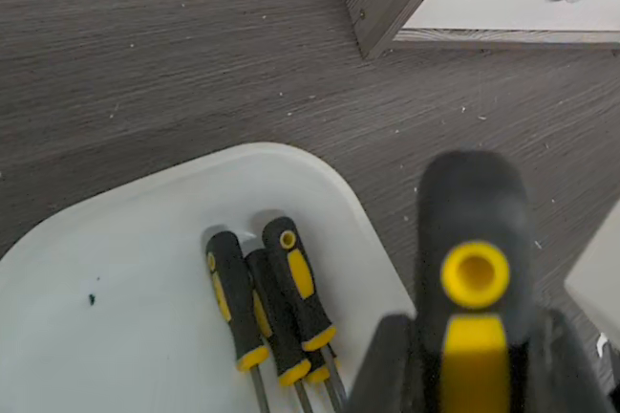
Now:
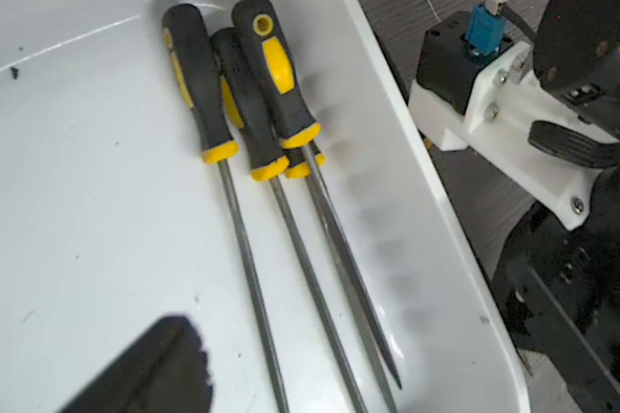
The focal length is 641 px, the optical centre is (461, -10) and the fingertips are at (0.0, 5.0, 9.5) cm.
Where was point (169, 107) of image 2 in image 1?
[211, 321]
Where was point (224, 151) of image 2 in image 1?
[255, 358]
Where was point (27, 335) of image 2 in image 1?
out of view
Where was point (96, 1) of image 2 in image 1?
[157, 232]
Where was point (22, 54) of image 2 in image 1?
[99, 283]
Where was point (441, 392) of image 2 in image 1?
out of view
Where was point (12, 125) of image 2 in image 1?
[89, 344]
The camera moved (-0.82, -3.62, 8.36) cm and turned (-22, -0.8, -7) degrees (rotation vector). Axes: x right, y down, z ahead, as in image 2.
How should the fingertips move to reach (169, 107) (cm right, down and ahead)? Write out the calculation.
Same point in image 1: (211, 321)
Lens distortion: small, but non-square pixels can throw off triangulation
Estimated depth ≈ 25.8 cm
Right of the camera ≈ -11.8 cm
Down from the camera ≈ 4.4 cm
Offset = (right, down, depth) − fingertips = (-11.8, 4.4, 25.8) − (0.0, 5.0, 9.5) = (-11.8, -0.6, 16.3) cm
Between the fingers? no
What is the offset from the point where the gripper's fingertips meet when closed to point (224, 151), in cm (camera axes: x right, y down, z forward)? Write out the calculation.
Same point in image 1: (255, 358)
Lens distortion: small, but non-square pixels can throw off triangulation
Estimated depth ≈ 25.2 cm
Right of the camera ≈ -9.4 cm
Down from the camera ≈ 5.9 cm
Offset = (right, down, depth) − fingertips = (-9.4, 5.9, 25.2) − (0.0, 5.0, 9.5) = (-9.4, 0.9, 15.7) cm
Between the fingers? no
